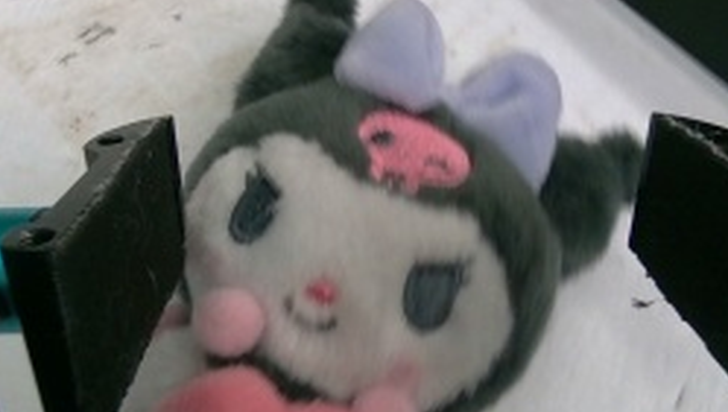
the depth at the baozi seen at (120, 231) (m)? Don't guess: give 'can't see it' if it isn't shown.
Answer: can't see it
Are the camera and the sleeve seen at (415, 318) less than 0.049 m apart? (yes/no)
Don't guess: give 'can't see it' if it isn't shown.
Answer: can't see it
How far back from the lens is the plush toy seen at (352, 279) (m)? Don't guess: give 'can't see it' if it isn't shown.
Answer: 0.114 m.
Please tell me the depth of the spot at (153, 366) as seen from the camera. In m, please.
Answer: 0.114 m.
